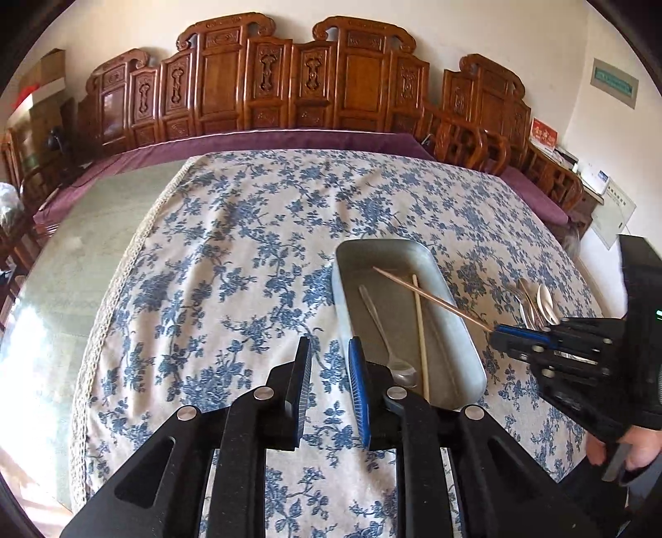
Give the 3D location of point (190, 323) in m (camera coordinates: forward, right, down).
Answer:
(0.265, -0.165, 0.049)

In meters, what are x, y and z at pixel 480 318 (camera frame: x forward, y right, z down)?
(0.308, 0.209, 0.051)

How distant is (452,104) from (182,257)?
4.832ft

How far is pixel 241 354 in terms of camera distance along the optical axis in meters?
0.250

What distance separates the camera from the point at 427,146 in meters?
1.042

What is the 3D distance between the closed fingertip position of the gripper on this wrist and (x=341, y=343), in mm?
140

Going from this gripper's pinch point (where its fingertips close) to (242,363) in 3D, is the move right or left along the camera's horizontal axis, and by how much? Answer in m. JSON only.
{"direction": "left", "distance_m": 0.091}

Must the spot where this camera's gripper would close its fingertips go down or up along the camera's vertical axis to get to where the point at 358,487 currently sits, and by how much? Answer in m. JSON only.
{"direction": "down", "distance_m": 0.150}

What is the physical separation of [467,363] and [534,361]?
100mm

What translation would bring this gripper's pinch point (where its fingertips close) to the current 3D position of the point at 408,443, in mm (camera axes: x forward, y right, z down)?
(-75, 21, 9)

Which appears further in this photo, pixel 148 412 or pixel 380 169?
pixel 380 169

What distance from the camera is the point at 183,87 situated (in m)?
0.844

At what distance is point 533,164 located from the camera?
43.18 inches

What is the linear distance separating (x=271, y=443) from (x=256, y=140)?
1128mm

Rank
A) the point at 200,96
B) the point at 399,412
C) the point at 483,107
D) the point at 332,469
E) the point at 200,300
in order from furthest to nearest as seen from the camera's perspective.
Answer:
the point at 483,107
the point at 200,96
the point at 200,300
the point at 332,469
the point at 399,412

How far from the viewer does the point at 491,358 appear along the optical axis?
0.881ft

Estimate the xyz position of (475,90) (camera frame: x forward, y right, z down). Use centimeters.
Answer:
(96.3, 82.4, -108.7)

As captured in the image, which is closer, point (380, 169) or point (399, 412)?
point (399, 412)

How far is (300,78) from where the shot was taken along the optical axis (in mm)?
928

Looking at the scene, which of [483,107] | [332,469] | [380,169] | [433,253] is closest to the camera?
[332,469]

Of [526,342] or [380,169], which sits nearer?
[526,342]

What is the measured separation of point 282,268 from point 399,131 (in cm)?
118.6

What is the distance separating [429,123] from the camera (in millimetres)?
1025

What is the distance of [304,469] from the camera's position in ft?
0.596

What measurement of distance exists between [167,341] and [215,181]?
368 millimetres

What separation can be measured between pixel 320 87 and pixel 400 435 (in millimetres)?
1340

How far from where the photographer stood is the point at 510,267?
38.6 cm
